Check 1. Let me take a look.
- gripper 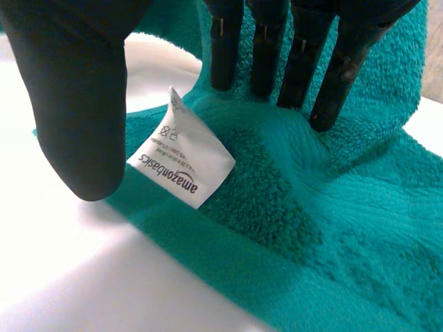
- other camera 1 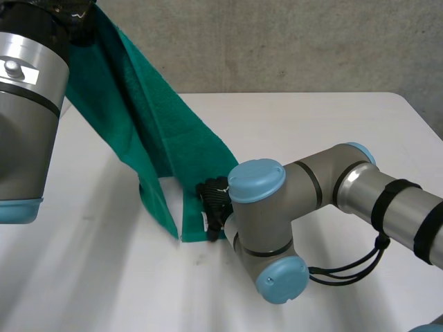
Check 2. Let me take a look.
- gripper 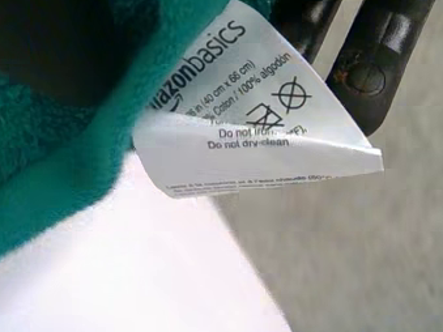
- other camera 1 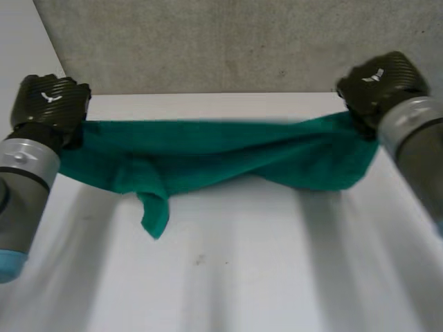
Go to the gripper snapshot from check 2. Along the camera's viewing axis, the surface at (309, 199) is 73.6 cm out.
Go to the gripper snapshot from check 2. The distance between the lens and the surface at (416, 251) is 72.0 cm.
